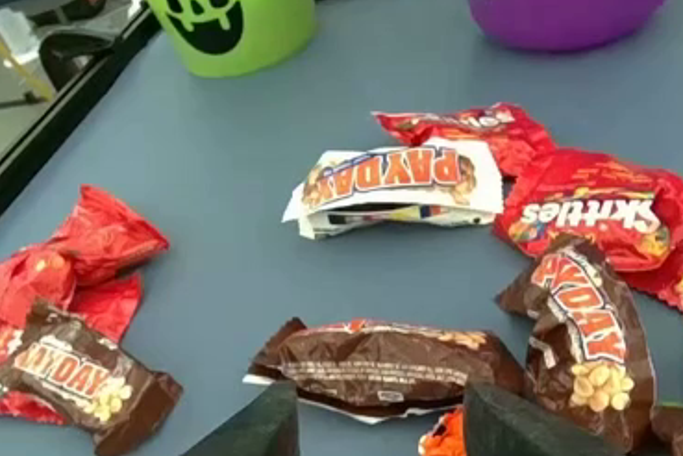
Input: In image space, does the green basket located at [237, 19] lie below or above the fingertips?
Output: above
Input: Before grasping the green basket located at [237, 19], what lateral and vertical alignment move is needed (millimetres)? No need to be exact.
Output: 72 to the left, 106 up
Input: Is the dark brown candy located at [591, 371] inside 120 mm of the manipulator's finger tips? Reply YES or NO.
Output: YES
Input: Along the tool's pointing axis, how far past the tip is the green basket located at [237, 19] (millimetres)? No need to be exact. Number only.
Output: 358
